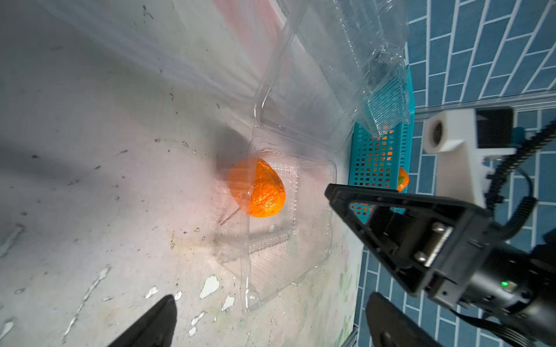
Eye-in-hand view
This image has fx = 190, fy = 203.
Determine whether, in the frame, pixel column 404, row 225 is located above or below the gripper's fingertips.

above

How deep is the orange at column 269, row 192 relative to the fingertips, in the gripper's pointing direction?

about 0.085 m

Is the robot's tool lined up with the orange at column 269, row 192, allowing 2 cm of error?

yes

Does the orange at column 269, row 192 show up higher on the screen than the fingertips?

yes

